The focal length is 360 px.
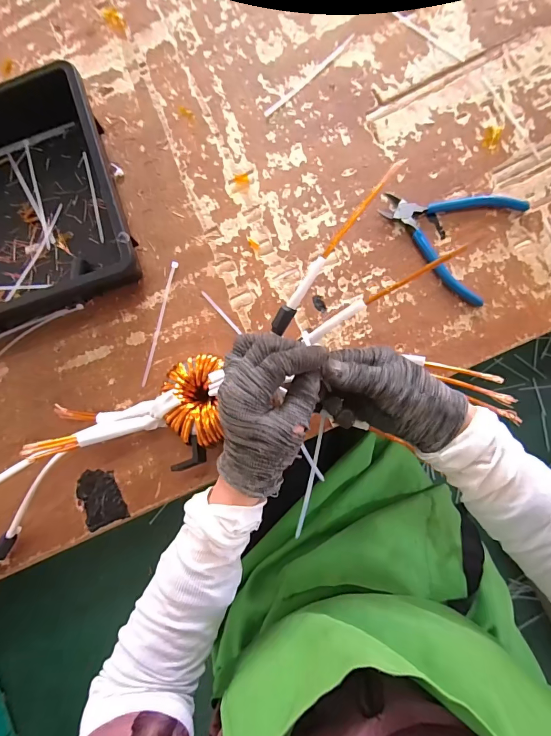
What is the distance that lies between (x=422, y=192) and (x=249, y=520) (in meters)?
0.387

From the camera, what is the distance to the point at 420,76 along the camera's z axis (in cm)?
41.1

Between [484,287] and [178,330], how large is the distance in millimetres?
341

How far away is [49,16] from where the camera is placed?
462mm

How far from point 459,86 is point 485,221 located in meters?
0.160

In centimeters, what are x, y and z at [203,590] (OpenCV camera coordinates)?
(-5.9, 18.2, 29.5)

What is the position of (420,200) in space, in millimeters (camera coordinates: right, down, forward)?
(162, -187, 403)

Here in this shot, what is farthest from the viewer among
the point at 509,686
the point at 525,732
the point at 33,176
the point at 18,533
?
the point at 33,176

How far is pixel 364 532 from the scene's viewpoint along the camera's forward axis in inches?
17.10

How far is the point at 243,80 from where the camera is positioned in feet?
1.419

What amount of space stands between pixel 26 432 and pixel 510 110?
0.656 m

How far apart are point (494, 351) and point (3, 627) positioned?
1.564 meters

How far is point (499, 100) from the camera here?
40.3 cm

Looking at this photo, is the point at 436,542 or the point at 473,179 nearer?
the point at 473,179

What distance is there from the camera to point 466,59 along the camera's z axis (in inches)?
16.08

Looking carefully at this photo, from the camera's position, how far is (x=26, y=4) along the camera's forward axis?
0.467m

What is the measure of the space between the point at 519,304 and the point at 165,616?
0.449m

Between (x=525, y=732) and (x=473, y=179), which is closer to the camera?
(x=525, y=732)

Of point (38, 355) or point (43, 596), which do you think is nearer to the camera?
point (38, 355)

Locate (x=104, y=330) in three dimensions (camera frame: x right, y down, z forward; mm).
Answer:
(-201, -45, 424)

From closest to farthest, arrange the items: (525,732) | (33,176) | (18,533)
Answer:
1. (525,732)
2. (18,533)
3. (33,176)

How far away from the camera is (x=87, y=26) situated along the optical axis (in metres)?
0.456

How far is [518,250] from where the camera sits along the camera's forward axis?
387 millimetres
